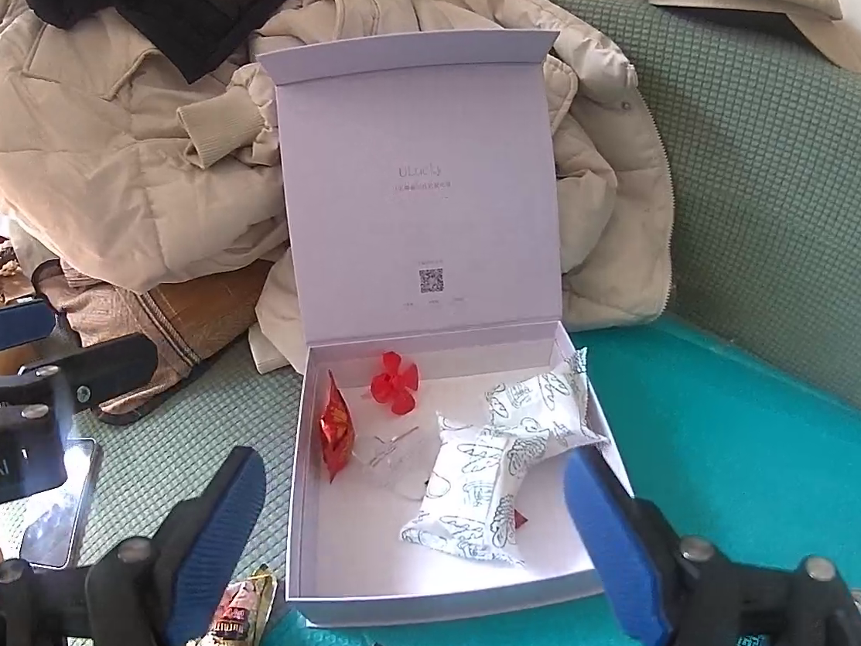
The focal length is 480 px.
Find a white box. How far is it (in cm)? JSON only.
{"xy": [372, 555], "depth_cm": 30.8}
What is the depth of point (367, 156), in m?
0.36
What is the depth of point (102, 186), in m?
0.32
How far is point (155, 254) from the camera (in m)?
0.34
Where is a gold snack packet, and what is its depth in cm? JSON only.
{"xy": [229, 629], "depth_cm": 23.3}
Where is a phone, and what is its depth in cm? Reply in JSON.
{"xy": [59, 509], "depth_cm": 32.3}
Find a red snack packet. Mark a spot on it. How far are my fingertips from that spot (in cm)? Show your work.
Where the fingertips would meet: pixel (417, 455), depth: about 12.9 cm
Red snack packet: pixel (335, 432), depth: about 33.9 cm
Forward = object depth - fingertip depth = 33.9 - 12.9 = 21.0 cm
Right of the fingertips: about -5.8 cm
Down from the fingertips: about 4.3 cm
Distance = sqrt(forward^2 + right^2 + down^2) = sqrt(21.0^2 + (-5.8)^2 + 4.3^2) = 22.2 cm
